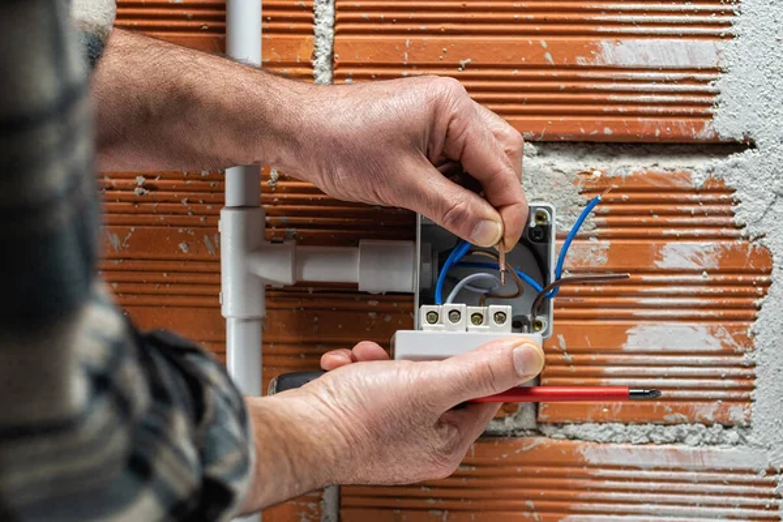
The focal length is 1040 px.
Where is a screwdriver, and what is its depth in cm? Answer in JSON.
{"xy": [508, 394], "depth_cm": 59.4}
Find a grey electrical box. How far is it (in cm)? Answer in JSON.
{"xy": [517, 259], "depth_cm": 65.6}
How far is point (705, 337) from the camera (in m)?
0.703
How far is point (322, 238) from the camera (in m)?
0.712
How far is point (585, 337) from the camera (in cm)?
70.5
